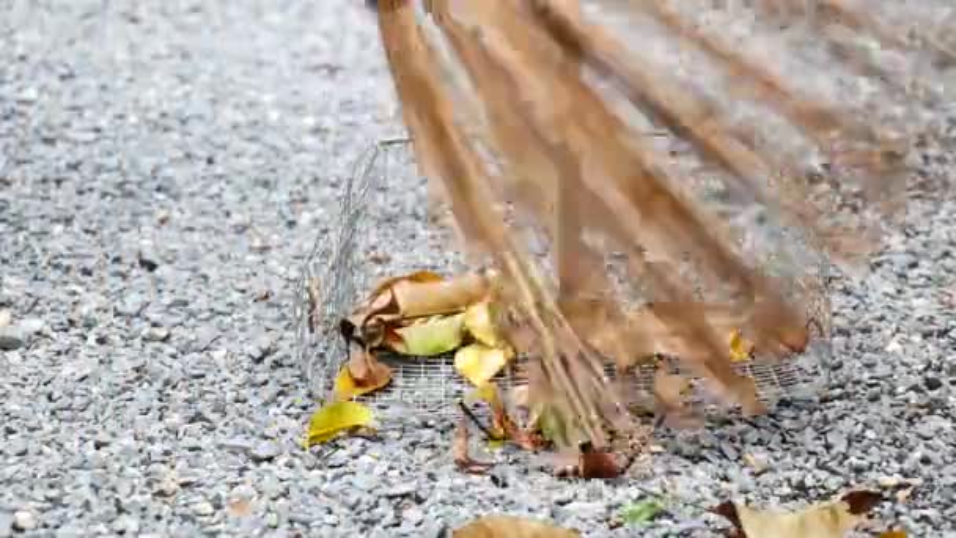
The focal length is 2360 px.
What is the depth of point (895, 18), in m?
1.343
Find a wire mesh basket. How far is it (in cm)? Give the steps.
Position in the image: (437, 376)
Edge pixels: (305, 272), (824, 386)
Apparent size = √((824 - 305)² + (386 - 272)²) = 531 px
Real size ≈ 40.5 cm
Depth = focal length · real size / apparent size = 2360 · 40.5 / 531 = 180.0 cm
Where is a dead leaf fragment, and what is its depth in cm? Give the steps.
Position in the image: (437, 294)
Edge pixels: (395, 299), (486, 288)
Apparent size = √((486 - 395)² + (299 - 288)²) = 92 px
Real size ≈ 7.1 cm
Depth = focal length · real size / apparent size = 2360 · 7.1 / 92 = 182.1 cm
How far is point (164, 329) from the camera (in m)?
1.833
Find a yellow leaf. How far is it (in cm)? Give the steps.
Position in the image: (430, 335)
Edge pixels: (392, 346), (463, 326)
Apparent size = √((463 - 392)² + (346 - 326)²) = 74 px
Real size ≈ 5.6 cm
Depth = focal length · real size / apparent size = 2360 · 5.6 / 74 = 178.6 cm
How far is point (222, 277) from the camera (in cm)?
193.9
